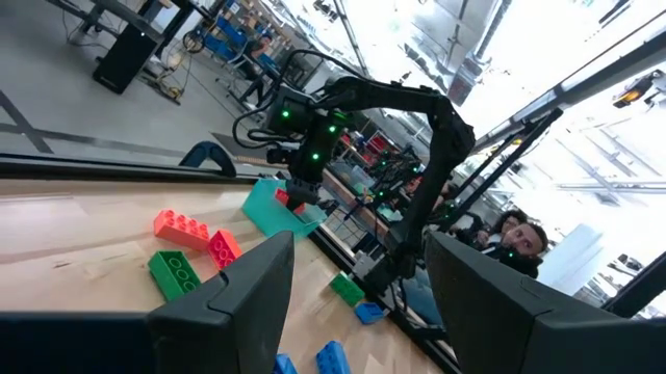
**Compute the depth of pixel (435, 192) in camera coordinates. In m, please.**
0.68

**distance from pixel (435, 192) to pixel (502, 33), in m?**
3.73

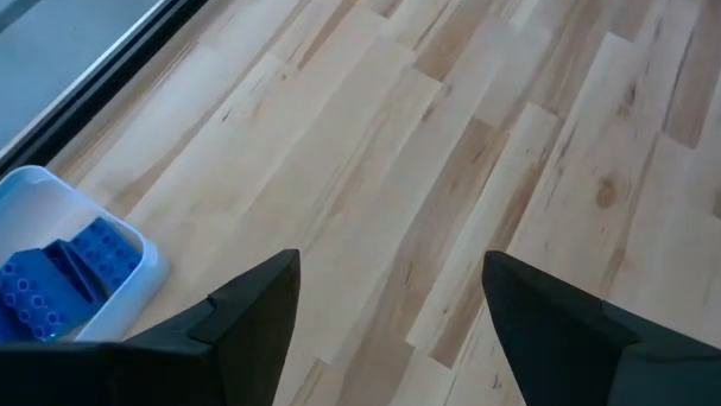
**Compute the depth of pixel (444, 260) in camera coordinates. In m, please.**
0.34

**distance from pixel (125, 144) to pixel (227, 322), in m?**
0.37

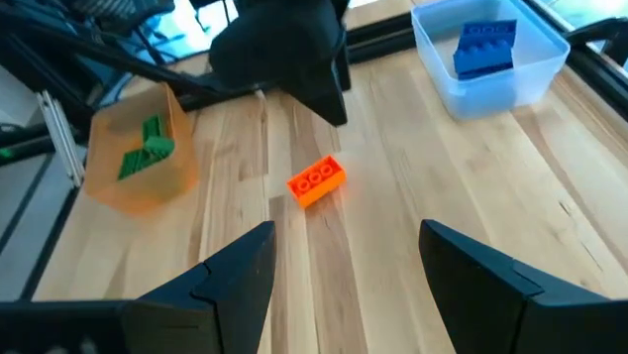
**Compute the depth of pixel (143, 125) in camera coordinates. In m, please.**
0.53

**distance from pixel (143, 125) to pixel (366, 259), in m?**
0.42

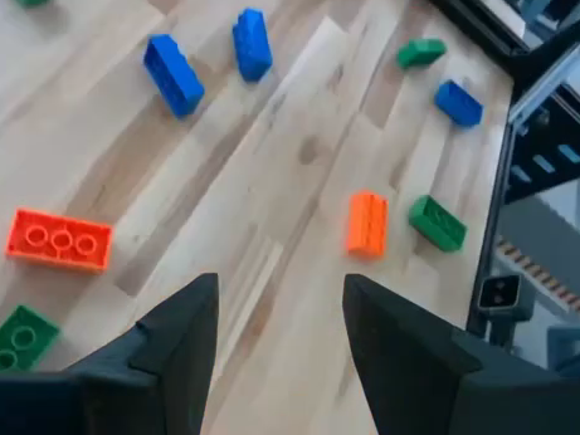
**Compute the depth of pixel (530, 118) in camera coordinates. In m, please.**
0.75

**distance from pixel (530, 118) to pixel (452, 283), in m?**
0.44

